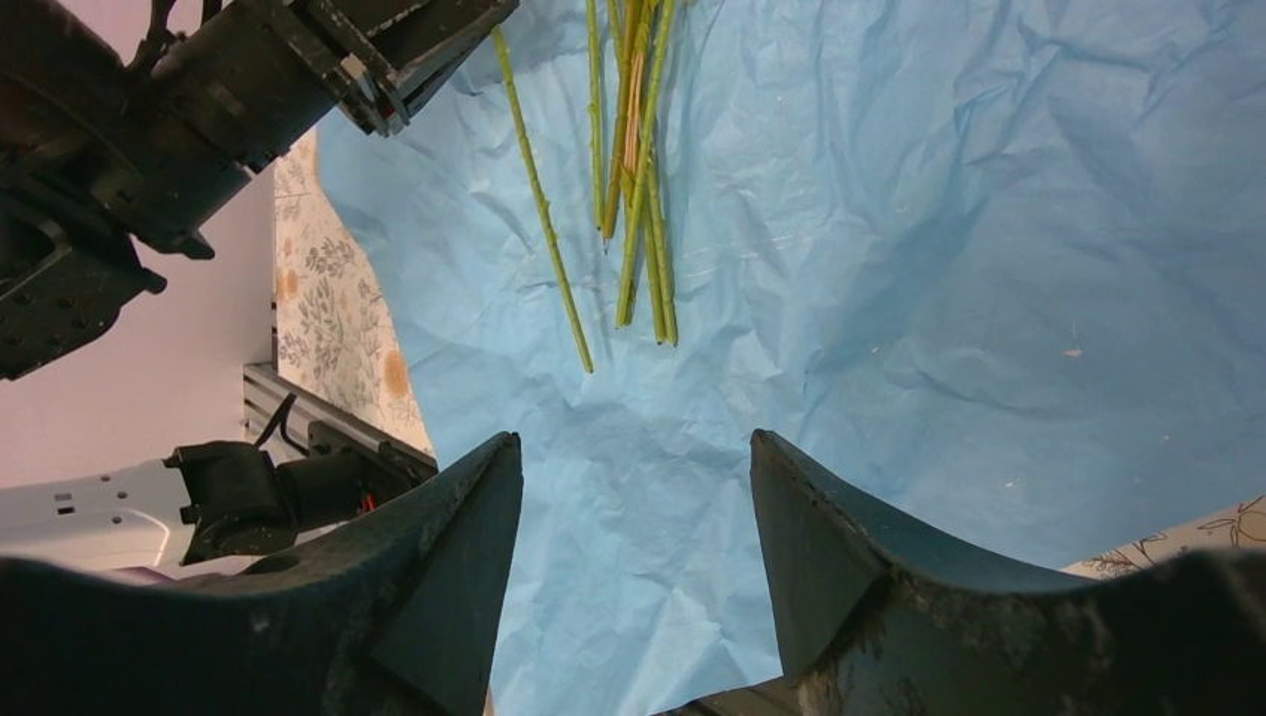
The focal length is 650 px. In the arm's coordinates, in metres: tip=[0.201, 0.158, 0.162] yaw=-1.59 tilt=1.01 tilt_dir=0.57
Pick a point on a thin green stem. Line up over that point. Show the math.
Thin green stem: pixel (503, 51)
Where the gripper would land: (864, 388)
Error right in the image ≈ -0.225 m
Error up in the image ≈ 0.182 m
Image right, in the arm's axes = (cos(yaw), sin(yaw)) = (cos(-1.59), sin(-1.59)) = (-0.019, -1.000)
Image up, in the arm's axes = (-sin(yaw), cos(yaw)) = (1.000, -0.019)
Move = error right × image right + error up × image up = -0.225 × (-0.019, -1.000) + 0.182 × (1.000, -0.019) = (0.186, 0.222) m
Target = tip + move = (0.201, 0.158) + (0.186, 0.222) = (0.387, 0.380) m
Length of the move = √(0.186² + 0.222²) = 0.290 m
Lined up before the move (within 0.02 m)? 0.290 ≥ 0.02, so no
